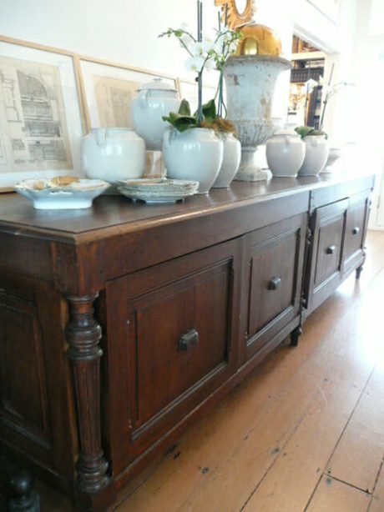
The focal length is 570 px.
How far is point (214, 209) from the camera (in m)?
1.820
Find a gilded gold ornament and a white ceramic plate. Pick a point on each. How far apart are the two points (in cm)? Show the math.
Gilded gold ornament: at (259, 41), depth ≈ 252.5 cm
White ceramic plate: at (61, 193), depth ≈ 163.4 cm
Gap in the image plane ≈ 101.8 cm
Depth gap = 252.5 - 163.4 = 89.1 cm
Straight-line distance = √(gap in the image plane² + depth gap²) = √(101.8² + 89.1²) = 135.3 cm
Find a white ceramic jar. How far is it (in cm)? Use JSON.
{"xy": [154, 111], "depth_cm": 211.5}
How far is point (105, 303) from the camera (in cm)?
154.5
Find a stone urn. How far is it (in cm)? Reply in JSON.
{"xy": [251, 105], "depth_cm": 257.7}
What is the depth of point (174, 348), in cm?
183.1
